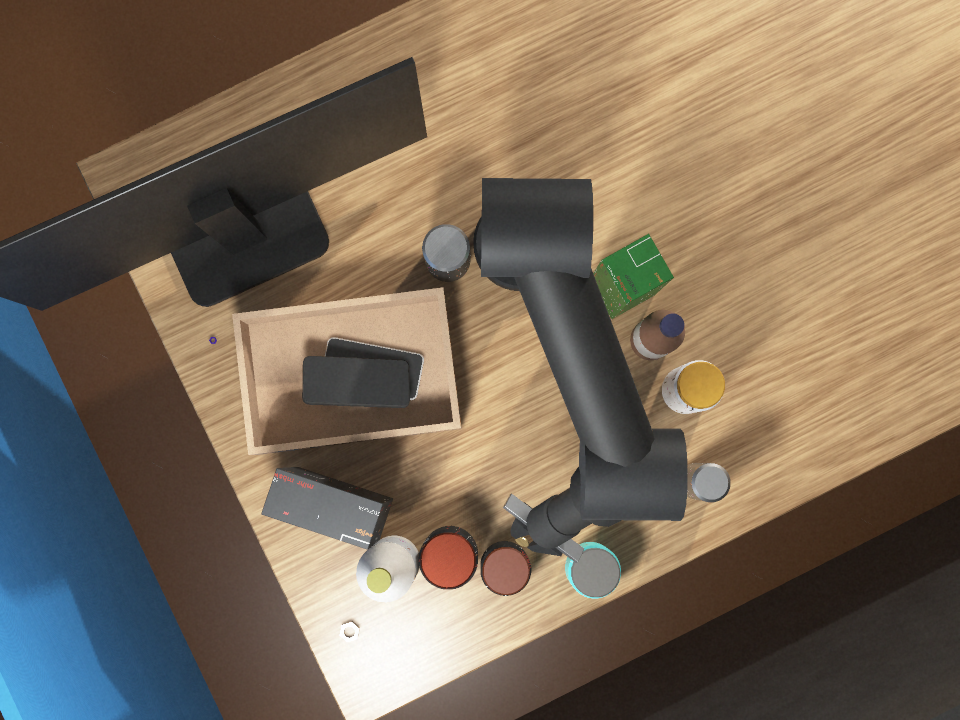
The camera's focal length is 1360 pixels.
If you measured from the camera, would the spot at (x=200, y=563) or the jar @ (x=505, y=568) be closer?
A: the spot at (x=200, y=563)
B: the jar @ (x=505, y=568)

B

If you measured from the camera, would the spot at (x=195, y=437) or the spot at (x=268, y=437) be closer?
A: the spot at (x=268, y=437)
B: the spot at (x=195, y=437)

A

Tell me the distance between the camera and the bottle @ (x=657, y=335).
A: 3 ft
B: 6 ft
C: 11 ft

B

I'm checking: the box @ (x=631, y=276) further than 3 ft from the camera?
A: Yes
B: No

A

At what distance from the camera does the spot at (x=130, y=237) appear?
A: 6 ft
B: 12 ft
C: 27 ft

A

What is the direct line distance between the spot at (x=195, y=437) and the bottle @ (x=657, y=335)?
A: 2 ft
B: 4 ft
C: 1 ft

B

